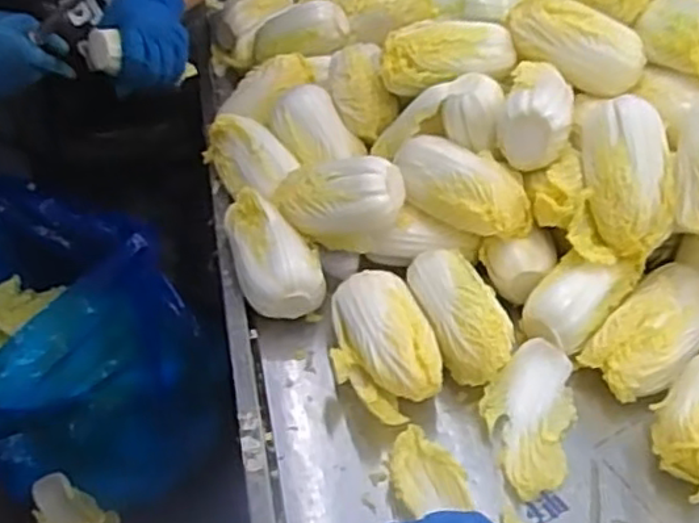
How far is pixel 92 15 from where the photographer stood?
0.888 meters

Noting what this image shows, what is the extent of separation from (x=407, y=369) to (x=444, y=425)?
2.79 inches

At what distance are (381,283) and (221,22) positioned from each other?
569mm

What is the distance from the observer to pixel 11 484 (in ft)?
2.952

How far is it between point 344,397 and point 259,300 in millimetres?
126

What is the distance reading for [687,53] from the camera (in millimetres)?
777

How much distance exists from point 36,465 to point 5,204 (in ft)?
1.098

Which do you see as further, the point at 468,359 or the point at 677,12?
the point at 677,12

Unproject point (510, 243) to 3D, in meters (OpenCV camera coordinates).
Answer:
(0.158, -0.016, 0.753)

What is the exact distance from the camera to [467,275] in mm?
709

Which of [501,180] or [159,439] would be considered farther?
[159,439]

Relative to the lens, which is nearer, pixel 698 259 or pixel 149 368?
pixel 698 259

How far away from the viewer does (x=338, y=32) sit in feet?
3.271

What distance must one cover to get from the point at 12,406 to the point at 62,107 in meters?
0.391

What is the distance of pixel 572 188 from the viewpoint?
728 mm

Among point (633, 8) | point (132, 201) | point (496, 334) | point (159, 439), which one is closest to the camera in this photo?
point (496, 334)

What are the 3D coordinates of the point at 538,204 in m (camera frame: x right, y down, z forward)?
(0.182, -0.053, 0.748)

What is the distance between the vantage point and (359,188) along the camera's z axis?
73.4 cm

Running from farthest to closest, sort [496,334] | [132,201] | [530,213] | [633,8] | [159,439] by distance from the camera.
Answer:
[132,201]
[159,439]
[633,8]
[530,213]
[496,334]

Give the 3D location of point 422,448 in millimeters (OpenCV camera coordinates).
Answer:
(62, 162, 642)

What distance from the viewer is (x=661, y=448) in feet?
2.028

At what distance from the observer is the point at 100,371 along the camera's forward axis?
34.48 inches

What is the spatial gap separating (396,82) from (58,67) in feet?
1.229
